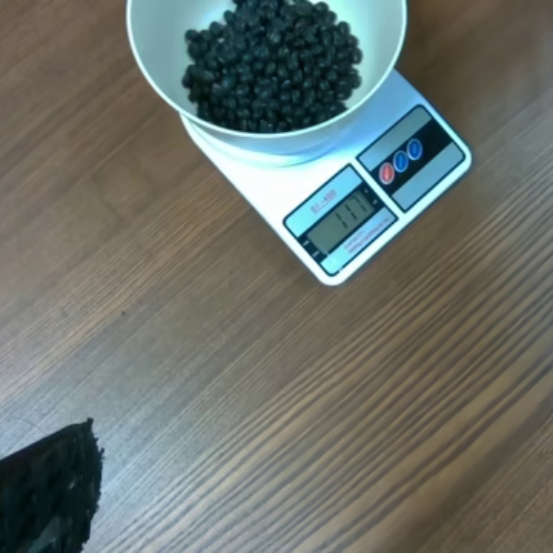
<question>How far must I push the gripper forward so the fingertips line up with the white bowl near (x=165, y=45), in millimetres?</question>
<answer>Counting only the direction the gripper points, the white bowl near (x=165, y=45) is ahead of the jaw tips by 290 millimetres.</answer>
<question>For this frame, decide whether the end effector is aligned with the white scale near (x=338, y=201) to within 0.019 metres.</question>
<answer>No.</answer>
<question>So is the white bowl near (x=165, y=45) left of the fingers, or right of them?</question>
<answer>In this image, the white bowl near (x=165, y=45) sits on the gripper's left.</answer>
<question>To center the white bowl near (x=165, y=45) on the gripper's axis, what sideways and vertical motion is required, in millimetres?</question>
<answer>The sideways and vertical offset from the gripper's axis to the white bowl near (x=165, y=45) is 118 millimetres left and 66 millimetres up.</answer>
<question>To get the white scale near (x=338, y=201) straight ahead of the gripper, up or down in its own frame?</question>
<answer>In the gripper frame, pointing straight at the white scale near (x=338, y=201) requires the gripper to move down.</answer>
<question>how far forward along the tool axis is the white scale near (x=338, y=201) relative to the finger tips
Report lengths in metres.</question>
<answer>Along the gripper's pointing direction, the white scale near (x=338, y=201) lies ahead of the fingertips by 0.280 metres.</answer>
